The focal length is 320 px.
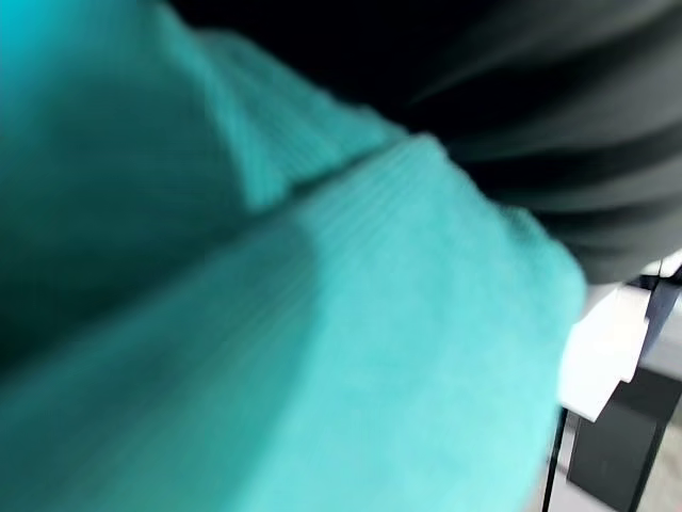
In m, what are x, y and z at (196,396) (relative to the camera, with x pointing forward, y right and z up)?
(0.042, -0.020, -0.017)

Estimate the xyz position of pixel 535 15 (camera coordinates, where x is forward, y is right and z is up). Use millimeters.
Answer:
(50, 29, 39)

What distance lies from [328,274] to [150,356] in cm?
2.6

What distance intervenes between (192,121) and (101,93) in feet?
0.047

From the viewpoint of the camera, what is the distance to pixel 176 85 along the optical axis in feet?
0.162

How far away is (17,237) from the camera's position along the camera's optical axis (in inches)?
1.75

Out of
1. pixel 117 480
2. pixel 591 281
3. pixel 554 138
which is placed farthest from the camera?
pixel 591 281

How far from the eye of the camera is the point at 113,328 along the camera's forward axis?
4.3cm

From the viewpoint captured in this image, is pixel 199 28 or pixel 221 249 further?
pixel 199 28

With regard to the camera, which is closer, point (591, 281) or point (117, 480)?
point (117, 480)

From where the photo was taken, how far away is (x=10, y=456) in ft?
0.121

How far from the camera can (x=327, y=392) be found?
0.050 m

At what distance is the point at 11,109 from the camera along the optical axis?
0.045 meters

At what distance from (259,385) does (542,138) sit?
0.068m

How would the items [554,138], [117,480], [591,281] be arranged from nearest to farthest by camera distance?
[117,480] → [554,138] → [591,281]

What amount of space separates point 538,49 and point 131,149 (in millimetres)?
67

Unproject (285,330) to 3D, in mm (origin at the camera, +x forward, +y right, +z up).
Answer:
(47, -9, -9)

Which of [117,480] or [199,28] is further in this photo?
[199,28]

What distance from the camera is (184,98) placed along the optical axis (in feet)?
0.162

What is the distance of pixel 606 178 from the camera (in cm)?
6.7

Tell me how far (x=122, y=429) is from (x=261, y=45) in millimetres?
77

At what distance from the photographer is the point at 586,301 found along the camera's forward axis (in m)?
0.107
